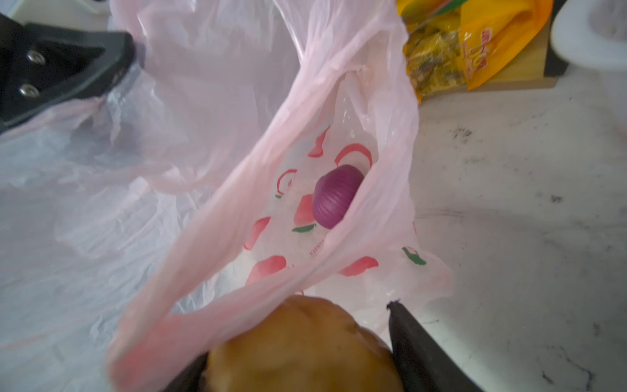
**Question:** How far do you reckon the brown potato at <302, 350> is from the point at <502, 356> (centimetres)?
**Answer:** Roughly 17.4cm.

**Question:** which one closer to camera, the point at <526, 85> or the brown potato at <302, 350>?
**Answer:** It's the brown potato at <302, 350>.

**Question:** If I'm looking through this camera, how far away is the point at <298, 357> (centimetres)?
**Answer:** Around 6.2cm.

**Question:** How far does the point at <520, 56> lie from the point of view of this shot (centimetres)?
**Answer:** About 21.1cm.

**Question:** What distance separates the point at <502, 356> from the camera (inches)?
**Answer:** Somewhere near 6.0in.

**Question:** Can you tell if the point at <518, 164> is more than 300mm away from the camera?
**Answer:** No.

